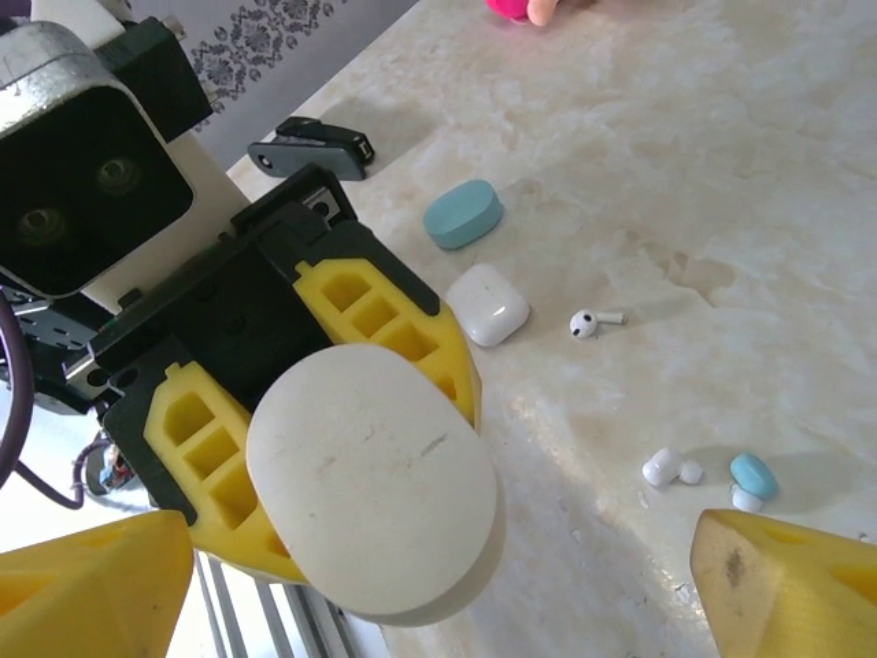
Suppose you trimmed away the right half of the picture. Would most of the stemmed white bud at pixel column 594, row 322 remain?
no
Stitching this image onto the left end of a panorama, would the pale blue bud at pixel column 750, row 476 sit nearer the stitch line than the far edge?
yes
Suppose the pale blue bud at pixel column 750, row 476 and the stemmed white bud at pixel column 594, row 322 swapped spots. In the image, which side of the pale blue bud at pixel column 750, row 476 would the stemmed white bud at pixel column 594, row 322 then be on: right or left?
right
